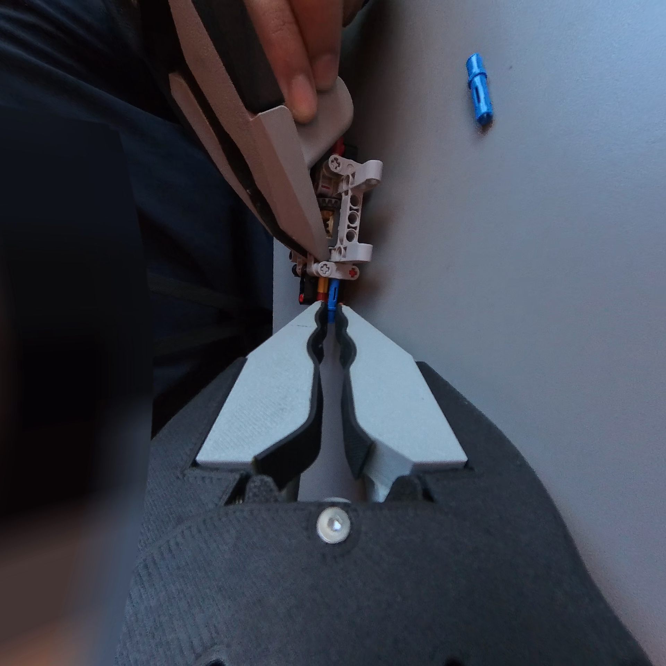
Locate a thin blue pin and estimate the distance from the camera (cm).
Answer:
[333,292], 14.5 cm

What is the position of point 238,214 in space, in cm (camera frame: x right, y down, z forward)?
(-10.9, -13.6, 32.2)

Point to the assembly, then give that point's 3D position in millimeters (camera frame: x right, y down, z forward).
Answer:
[351, 212], at (9, -56, 129)

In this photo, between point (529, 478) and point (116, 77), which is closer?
point (529, 478)

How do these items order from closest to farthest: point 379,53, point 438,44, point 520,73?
point 520,73 → point 438,44 → point 379,53

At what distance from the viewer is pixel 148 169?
26.2 centimetres

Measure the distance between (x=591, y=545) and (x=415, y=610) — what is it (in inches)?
2.28

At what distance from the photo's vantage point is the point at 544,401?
0.077 m

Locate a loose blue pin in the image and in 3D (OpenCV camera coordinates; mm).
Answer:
(478, 92), at (48, -80, 92)

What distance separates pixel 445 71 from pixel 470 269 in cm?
8.2

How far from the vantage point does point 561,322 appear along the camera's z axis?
0.244 feet

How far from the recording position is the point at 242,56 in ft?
0.284

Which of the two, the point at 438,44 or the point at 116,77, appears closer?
the point at 438,44

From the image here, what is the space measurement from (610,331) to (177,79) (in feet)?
0.583

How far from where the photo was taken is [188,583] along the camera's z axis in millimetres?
43

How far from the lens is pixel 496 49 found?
3.66 inches

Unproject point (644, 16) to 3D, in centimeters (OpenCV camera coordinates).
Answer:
(7.1, -7.2, 6.4)

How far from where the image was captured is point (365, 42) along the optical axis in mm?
157

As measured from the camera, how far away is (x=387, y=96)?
138 mm

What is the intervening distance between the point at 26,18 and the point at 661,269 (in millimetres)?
416
